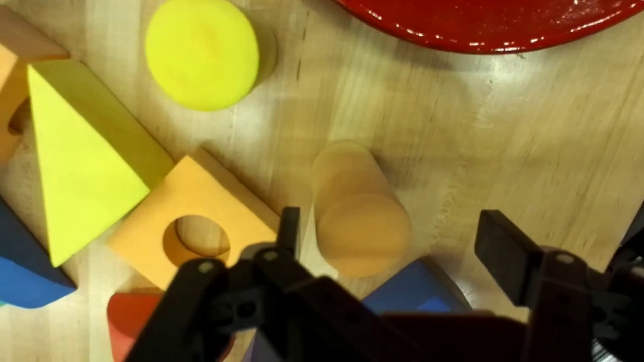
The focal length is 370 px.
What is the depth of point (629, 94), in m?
0.207
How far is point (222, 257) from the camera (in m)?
0.230
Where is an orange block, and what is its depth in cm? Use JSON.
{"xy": [188, 193], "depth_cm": 19.6}
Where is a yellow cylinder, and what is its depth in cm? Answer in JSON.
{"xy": [201, 55], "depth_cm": 12.2}
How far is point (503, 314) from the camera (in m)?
0.258
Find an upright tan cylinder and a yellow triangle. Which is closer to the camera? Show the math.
Upright tan cylinder: pixel (365, 237), depth ≈ 14.5 cm
Yellow triangle: pixel (86, 165), depth ≈ 17.3 cm
Depths: 14.5 < 17.3
Answer: upright tan cylinder
